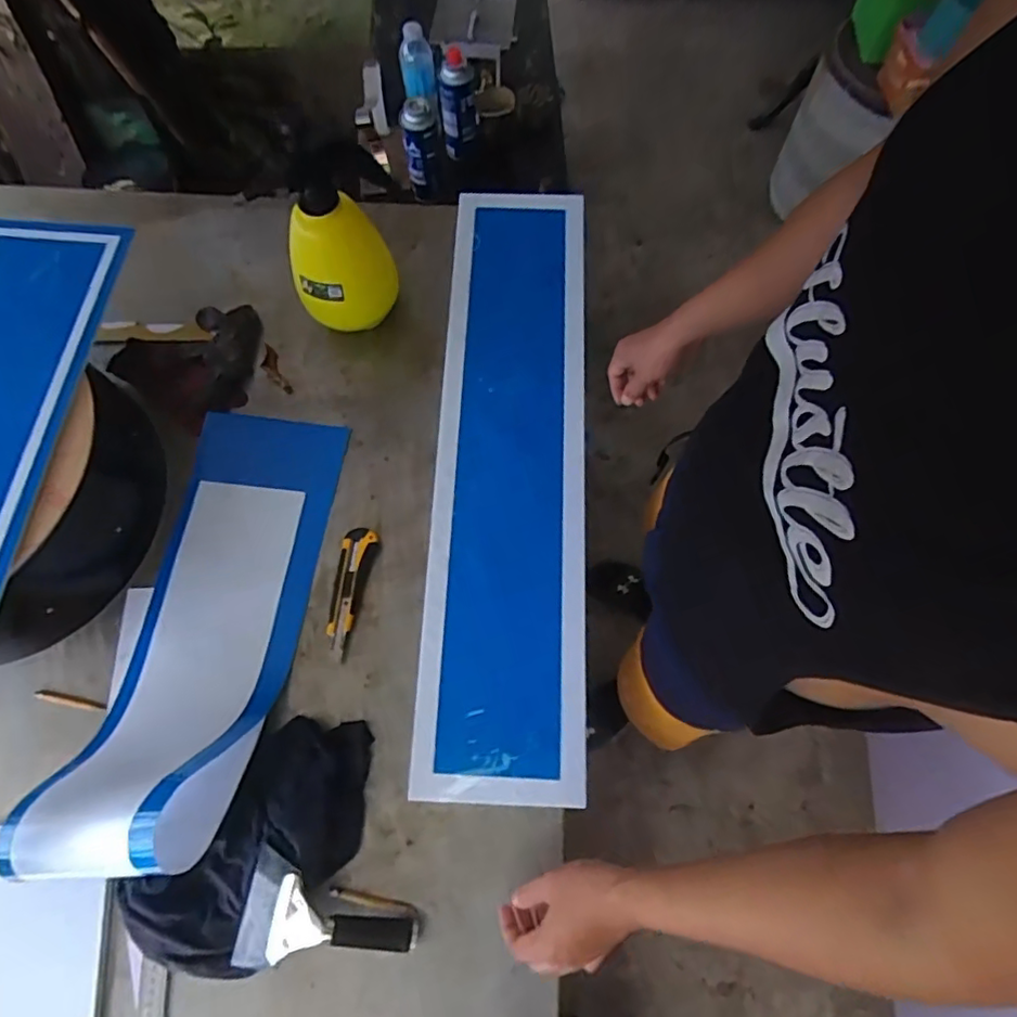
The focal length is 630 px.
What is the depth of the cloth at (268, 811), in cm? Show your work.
Edge pixels: (372, 732), (151, 960)
Real size parallel to the image plane ~ 34.1 cm
Size in the image = sqrt((372 - 151)**2 + (960 - 732)**2) = 318 px
Distance = focal length * real size / size in the image = 630 * 34.1 / 318 = 67.6 cm
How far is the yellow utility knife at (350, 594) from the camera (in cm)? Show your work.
Edge pixels: (374, 530), (334, 656)
Real size parallel to the image plane ~ 16.5 cm
Size in the image = sqrt((374 - 334)**2 + (656 - 530)**2) = 132 px
Distance = focal length * real size / size in the image = 630 * 16.5 / 132 = 78.8 cm
